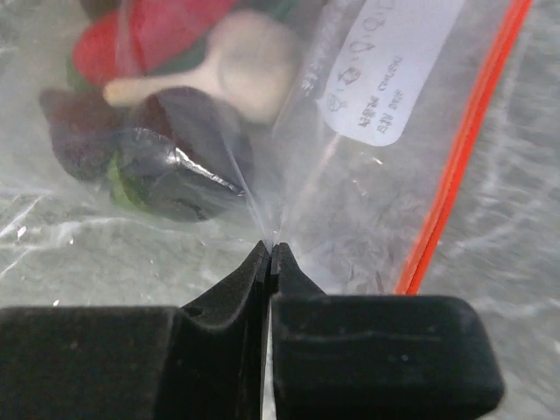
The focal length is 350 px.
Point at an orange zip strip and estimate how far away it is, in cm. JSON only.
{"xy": [416, 264], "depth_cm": 19.4}
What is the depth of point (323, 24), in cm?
22.0
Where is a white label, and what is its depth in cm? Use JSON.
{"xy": [395, 39], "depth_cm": 21.5}
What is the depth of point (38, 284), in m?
0.20
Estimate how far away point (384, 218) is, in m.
0.20
